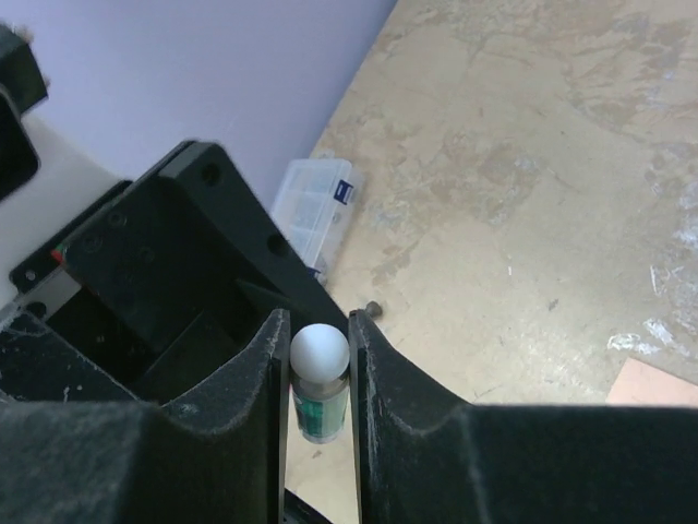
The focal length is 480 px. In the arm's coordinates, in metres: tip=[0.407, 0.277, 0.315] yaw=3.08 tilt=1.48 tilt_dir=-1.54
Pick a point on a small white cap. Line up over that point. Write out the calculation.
Small white cap: at (319, 343)
Spot straight below the gripper: (320, 352)
Gap right in the image ≈ 0.001 m
Gap up in the image ≈ 0.002 m
Image right, in the arm's axes = (cos(yaw), sin(yaw)) = (cos(3.08), sin(3.08)) = (-0.998, 0.062)
Image up, in the arm's axes = (-sin(yaw), cos(yaw)) = (-0.062, -0.998)
Move = gap right × image right + gap up × image up = 0.001 × (-0.998, 0.062) + 0.002 × (-0.062, -0.998) = (-0.001, -0.002) m
Goal = tip + move = (0.407, 0.277) + (-0.001, -0.002) = (0.406, 0.275) m
Distance to move = √((-0.001)² + (-0.002)²) = 0.002 m
Lined up before moving (within 0.02 m)? 0.002 < 0.02, so yes
